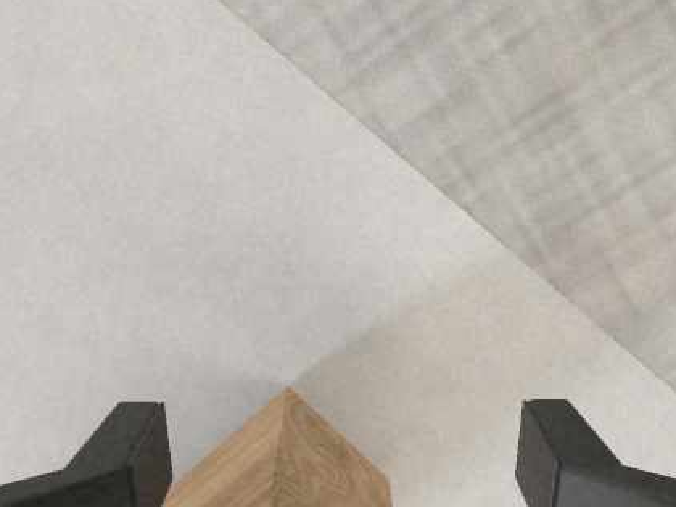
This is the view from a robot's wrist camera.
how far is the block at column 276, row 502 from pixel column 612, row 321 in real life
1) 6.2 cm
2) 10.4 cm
2
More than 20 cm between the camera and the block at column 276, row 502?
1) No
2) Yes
1
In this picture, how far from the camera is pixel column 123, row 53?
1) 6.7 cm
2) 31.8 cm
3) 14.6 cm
3
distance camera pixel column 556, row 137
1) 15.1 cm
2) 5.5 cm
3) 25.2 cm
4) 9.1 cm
1
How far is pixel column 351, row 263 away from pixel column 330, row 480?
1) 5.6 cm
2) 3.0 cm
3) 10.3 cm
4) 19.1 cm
1
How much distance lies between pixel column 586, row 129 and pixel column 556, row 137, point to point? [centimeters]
0.8 cm.
